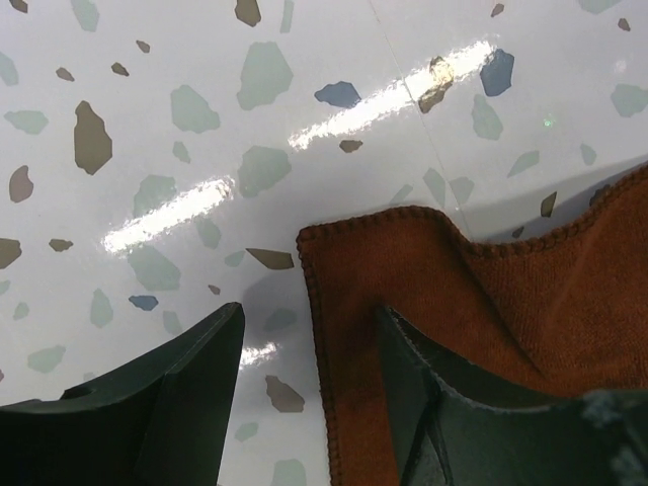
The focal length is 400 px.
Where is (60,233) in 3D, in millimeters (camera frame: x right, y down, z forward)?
(-104, -5, 150)

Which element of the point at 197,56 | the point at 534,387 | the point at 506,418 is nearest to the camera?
the point at 506,418

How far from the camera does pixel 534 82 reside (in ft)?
0.461

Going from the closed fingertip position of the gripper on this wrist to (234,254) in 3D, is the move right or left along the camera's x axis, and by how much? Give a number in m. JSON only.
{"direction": "left", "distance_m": 0.029}

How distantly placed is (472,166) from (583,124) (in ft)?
0.142

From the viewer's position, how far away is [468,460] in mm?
58

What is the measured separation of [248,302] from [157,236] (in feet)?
0.141

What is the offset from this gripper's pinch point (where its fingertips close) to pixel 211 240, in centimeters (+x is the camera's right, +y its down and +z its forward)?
(-3.7, -2.7, 0.2)

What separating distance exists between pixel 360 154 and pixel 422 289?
0.056 meters

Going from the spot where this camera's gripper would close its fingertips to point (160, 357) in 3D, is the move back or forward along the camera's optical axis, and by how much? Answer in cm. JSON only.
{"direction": "back", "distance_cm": 5.6}

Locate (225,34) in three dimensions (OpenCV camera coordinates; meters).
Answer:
(-0.037, -0.074, 0.136)

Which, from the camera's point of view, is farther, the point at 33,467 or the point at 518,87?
the point at 518,87

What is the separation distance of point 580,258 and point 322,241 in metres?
0.097

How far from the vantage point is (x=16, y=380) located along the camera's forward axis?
0.161m

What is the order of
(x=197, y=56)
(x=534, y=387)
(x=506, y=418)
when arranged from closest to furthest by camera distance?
(x=506, y=418) < (x=197, y=56) < (x=534, y=387)

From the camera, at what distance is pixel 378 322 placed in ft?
0.474

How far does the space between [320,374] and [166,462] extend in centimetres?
8.7

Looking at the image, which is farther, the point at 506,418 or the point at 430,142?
the point at 430,142

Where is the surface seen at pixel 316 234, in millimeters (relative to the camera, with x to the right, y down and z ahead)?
(-5, -4, 149)

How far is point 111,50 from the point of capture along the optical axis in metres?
0.137

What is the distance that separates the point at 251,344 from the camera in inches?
6.26

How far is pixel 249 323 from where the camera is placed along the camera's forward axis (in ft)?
0.516

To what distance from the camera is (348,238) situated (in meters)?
0.148

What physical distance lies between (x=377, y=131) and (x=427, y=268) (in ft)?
0.180

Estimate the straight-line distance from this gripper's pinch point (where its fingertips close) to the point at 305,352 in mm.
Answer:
22

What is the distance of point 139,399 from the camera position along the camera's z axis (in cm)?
6.7

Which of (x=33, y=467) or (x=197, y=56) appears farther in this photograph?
(x=197, y=56)
